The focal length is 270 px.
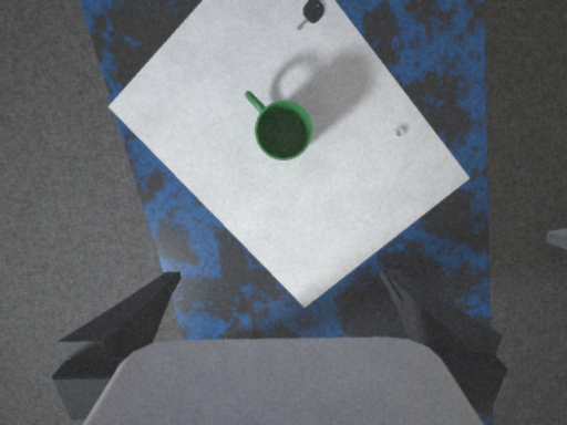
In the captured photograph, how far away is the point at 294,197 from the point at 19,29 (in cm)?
153.9

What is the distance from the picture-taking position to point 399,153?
41.8cm

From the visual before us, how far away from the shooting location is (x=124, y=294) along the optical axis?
1.42m

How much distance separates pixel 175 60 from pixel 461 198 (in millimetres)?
488

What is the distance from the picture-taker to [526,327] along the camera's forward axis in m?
1.41

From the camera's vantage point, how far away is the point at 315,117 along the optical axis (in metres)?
0.41

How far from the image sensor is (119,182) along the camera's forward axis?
1282 mm

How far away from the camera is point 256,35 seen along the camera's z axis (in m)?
0.39

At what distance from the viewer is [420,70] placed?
39.2cm

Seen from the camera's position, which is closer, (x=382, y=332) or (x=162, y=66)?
(x=162, y=66)

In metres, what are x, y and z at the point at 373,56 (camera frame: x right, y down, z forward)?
(0.130, -0.224, 0.389)

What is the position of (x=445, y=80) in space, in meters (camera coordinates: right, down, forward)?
(0.237, -0.193, 0.394)

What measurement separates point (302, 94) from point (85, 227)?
1.40 meters

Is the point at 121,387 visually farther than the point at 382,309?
No

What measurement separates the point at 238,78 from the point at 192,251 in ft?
0.95

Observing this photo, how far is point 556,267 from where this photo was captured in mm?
1330
